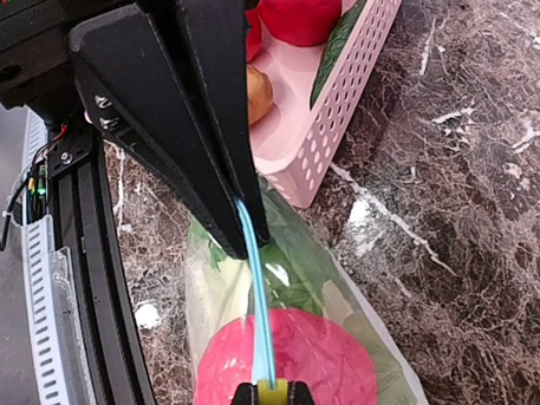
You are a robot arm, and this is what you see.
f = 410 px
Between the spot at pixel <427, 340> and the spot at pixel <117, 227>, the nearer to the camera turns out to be the spot at pixel <427, 340>.
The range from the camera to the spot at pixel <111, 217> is 375 millimetres.
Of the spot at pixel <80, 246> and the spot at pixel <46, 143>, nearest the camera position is the spot at pixel <80, 246>.
